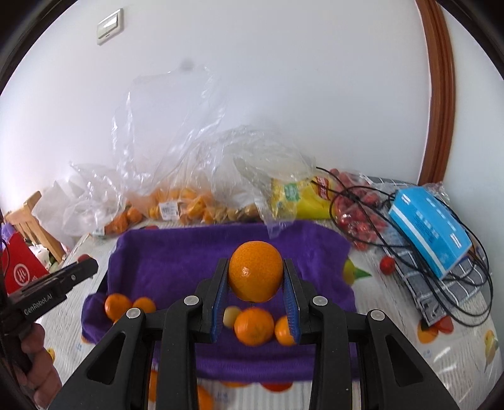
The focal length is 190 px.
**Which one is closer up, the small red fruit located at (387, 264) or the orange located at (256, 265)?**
the orange

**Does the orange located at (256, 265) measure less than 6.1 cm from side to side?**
yes

